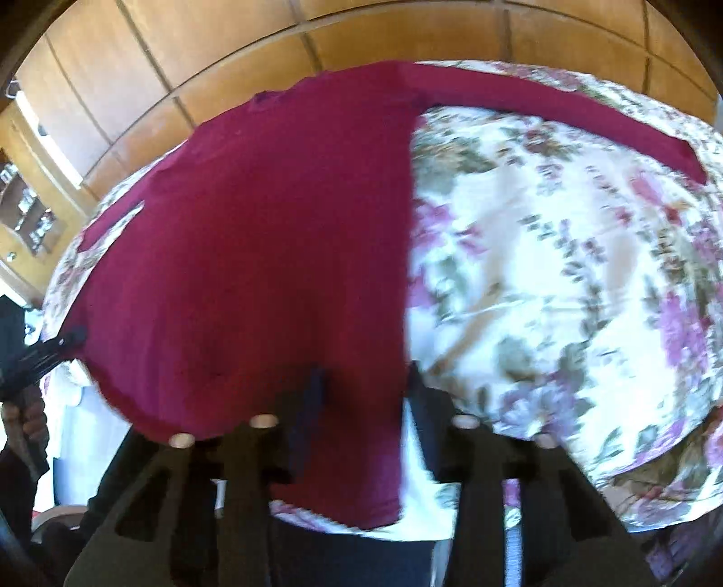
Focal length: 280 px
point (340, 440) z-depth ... 10.8cm.
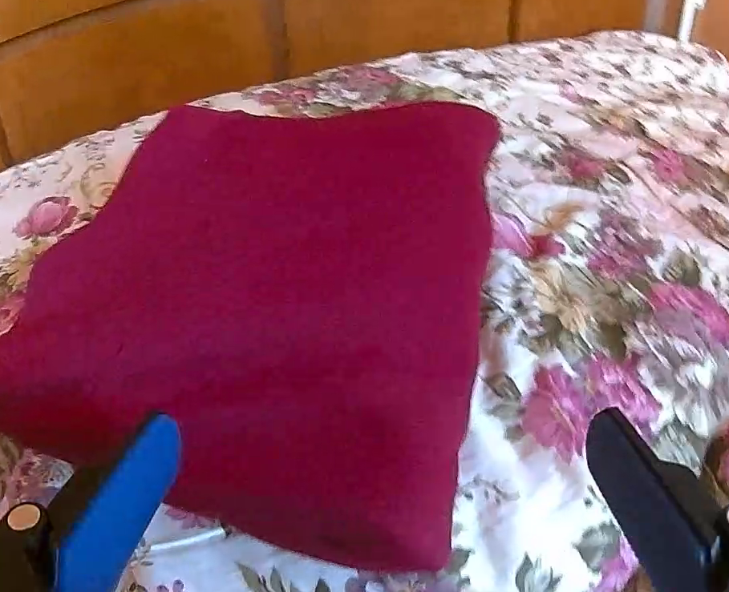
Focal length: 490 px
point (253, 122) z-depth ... 27.1cm.
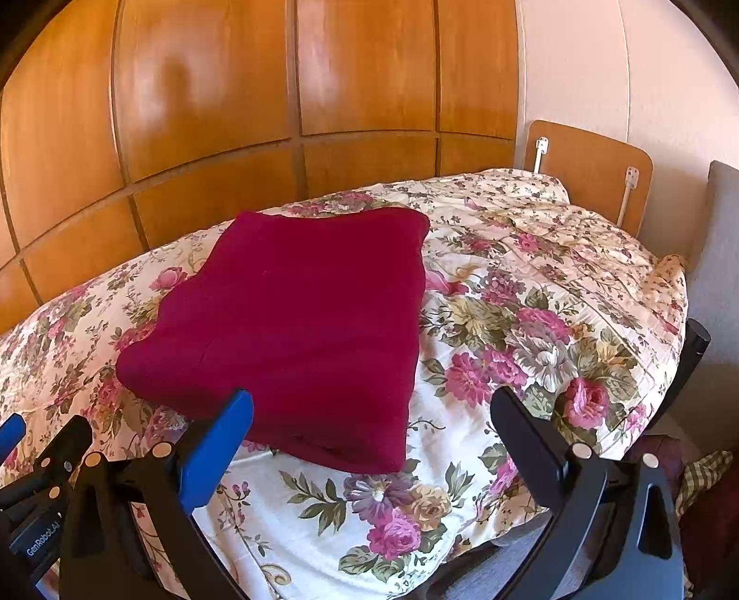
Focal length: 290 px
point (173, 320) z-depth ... 16.4cm.
